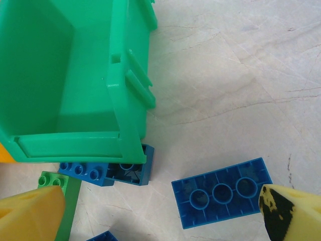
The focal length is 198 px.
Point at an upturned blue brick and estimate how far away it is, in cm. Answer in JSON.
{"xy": [220, 193], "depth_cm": 13.4}
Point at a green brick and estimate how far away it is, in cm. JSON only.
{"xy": [55, 181], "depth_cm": 17.4}
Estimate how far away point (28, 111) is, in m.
0.175
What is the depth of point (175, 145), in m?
0.172
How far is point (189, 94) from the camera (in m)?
0.182
